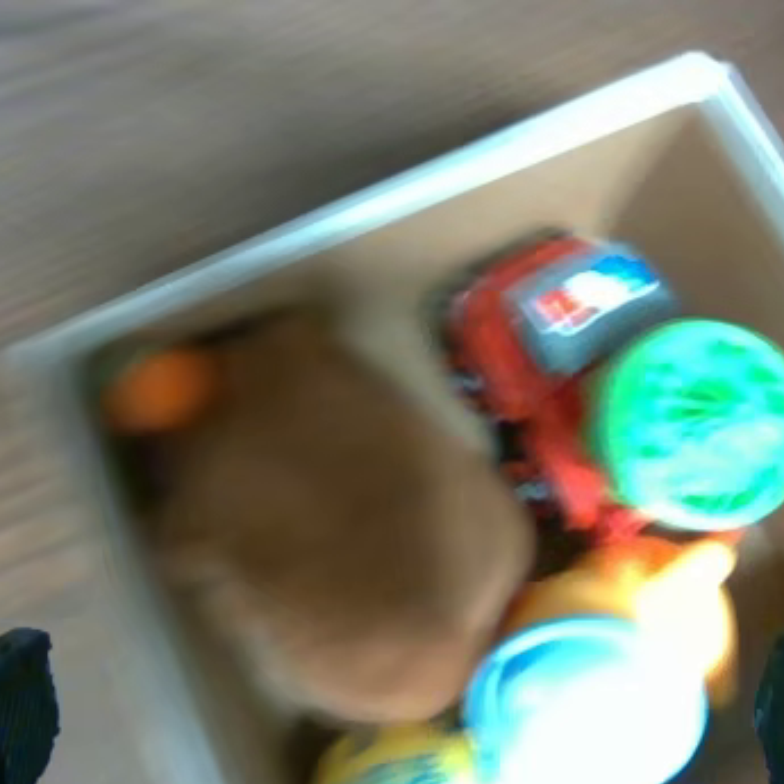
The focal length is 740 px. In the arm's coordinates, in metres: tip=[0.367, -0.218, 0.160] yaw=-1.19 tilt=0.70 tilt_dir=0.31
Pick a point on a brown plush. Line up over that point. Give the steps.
Brown plush: at (342, 526)
Where the gripper would land: (371, 636)
Offset right in the picture ≈ -0.007 m
Offset up in the picture ≈ 0.025 m
Picture right, in the arm's axes = (cos(yaw), sin(yaw)) = (cos(-1.19), sin(-1.19)) = (0.372, -0.928)
Picture up, in the arm's axes = (-sin(yaw), cos(yaw)) = (0.928, 0.372)
Move = offset right × picture right + offset up × picture up = -0.007 × (0.372, -0.928) + 0.025 × (0.928, 0.372) = (0.021, 0.016) m
Goal = tip + move = (0.367, -0.218) + (0.021, 0.016) = (0.388, -0.202) m
Length of the move = √(0.021² + 0.016²) = 0.026 m
Lined up before moving (within 0.02 m)? 0.026 ≥ 0.02, so no
